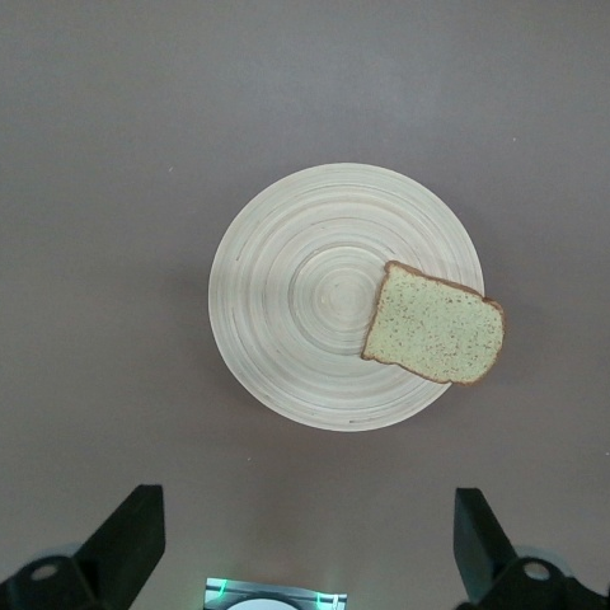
- gripper translation to the bread slice at (433, 327): 10.8 centimeters right; 1.2 centimeters up; 37.3 centimeters forward
- the round beige plate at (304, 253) alignment move from the gripper axis: 3.4 centimeters left; 9.2 centimeters up
- remaining stroke from the fingertips to the round beige plate: 39.4 centimeters
